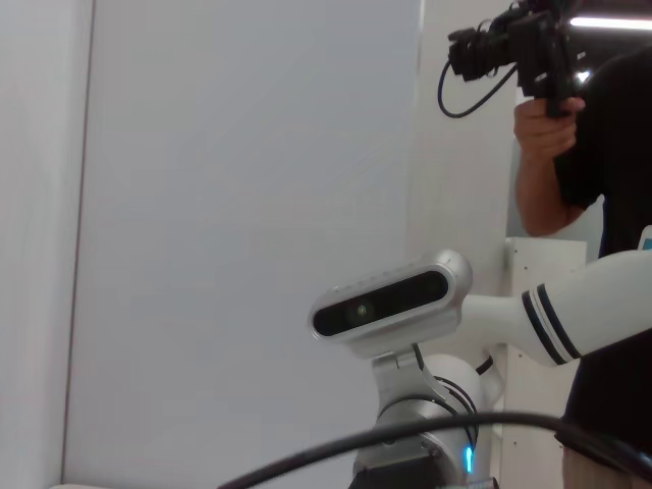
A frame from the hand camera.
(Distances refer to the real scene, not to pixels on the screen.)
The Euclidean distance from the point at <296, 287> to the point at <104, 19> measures 389 mm.
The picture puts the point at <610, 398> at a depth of 895 mm.
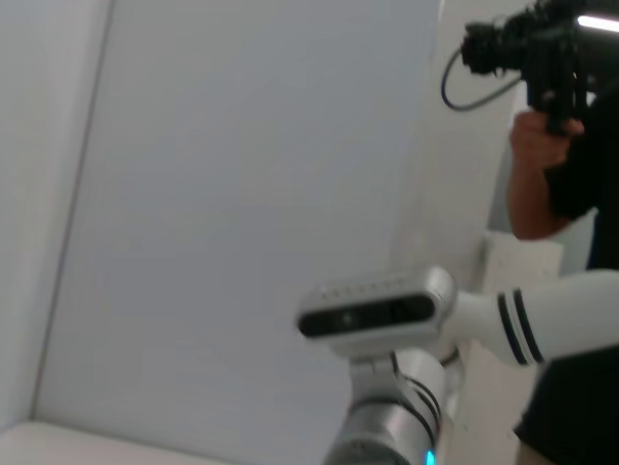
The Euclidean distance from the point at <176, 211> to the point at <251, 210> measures 90 mm.
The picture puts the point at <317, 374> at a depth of 741 mm.
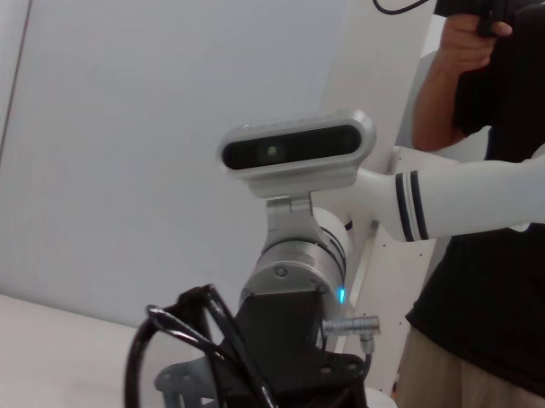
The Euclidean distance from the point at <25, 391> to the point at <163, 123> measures 348 mm.
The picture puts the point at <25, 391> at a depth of 521 mm.
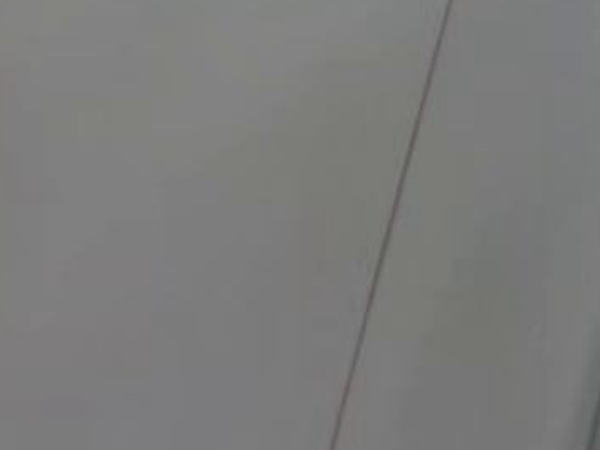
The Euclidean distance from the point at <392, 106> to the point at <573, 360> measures 362 mm.
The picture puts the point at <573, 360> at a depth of 832 mm.
